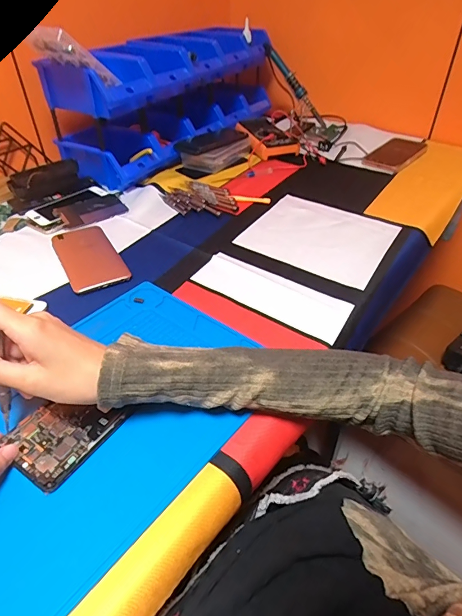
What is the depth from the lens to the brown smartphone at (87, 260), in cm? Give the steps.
Opposite edges: (77, 228), (104, 286)
True span across the view ≈ 8.9 cm
Span in pixels = √((104 - 77)² + (286 - 228)²) = 64 px
Focal length ≈ 400 px
Distance from the camera = focal length × true span / span in pixels = 400 × 8.9 / 64 = 55.6 cm
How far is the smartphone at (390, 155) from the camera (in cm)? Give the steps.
Opposite edges: (362, 162), (426, 143)
True span across the view ≈ 13.8 cm
Span in pixels = √((426 - 362)² + (162 - 143)²) = 67 px
Distance from the camera = focal length × true span / span in pixels = 400 × 13.8 / 67 = 82.4 cm
